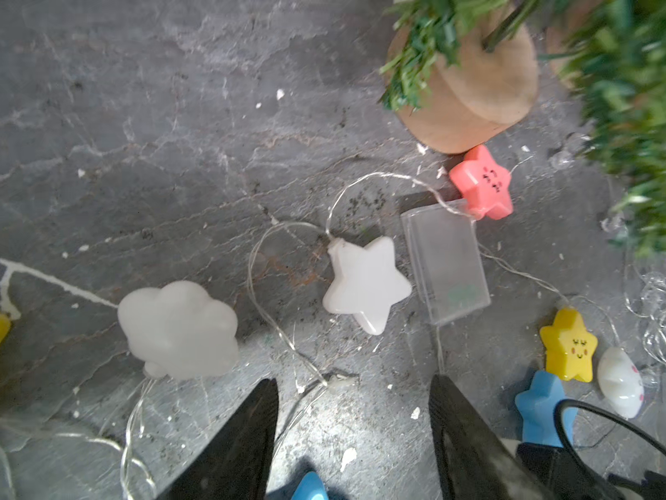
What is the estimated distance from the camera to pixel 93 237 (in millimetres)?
145

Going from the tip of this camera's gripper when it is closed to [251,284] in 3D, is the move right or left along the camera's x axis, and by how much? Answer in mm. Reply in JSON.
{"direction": "left", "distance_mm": 54}

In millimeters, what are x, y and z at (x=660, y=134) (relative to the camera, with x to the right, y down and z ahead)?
(104, -34, 79)

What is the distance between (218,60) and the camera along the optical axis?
17.1 cm

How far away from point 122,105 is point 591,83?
20.6cm

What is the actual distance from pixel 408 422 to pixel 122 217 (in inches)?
8.04

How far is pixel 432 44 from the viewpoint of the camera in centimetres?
12.4

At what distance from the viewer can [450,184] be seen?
0.223m

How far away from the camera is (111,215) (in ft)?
0.486

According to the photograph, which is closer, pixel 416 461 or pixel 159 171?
pixel 159 171

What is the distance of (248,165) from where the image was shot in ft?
0.562

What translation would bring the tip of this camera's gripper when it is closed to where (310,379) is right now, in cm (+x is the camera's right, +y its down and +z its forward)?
(-2.0, 2.5, 7.5)

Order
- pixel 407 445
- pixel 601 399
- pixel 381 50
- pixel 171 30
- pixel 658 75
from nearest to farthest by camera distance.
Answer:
pixel 658 75 → pixel 171 30 → pixel 407 445 → pixel 381 50 → pixel 601 399

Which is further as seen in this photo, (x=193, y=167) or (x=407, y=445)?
(x=407, y=445)

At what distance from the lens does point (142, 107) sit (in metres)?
0.156

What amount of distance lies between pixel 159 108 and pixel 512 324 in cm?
29.0

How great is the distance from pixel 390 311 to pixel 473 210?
0.099 meters

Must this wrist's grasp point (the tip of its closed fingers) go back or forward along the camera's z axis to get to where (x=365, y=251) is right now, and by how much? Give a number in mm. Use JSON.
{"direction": "forward", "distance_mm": 77}

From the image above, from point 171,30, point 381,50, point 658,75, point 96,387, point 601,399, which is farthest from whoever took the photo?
point 601,399

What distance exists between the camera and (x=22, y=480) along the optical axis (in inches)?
5.16

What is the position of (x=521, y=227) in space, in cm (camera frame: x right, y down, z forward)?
(17.5, -1.9, 24.5)

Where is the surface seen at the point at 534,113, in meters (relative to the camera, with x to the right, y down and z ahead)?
(0.208, -0.131, 0.267)

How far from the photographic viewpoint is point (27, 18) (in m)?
0.144

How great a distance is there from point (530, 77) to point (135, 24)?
259 mm

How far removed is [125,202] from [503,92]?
238 mm

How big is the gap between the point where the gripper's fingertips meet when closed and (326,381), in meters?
0.081
